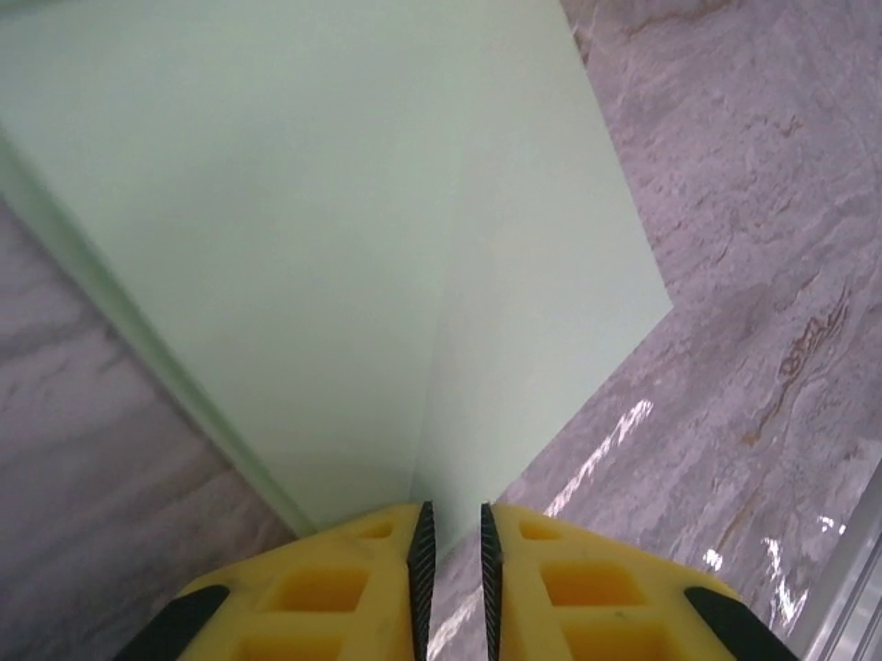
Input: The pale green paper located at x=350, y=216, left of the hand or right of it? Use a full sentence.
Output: Relative to my fingers, the pale green paper located at x=350, y=216 is on my left.
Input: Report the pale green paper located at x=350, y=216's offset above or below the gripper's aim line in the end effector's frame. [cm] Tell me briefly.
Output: Go 5.2 cm up.
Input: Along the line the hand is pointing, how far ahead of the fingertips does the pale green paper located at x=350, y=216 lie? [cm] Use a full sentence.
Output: To be level with the pale green paper located at x=350, y=216, the gripper must still advance 1.3 cm.
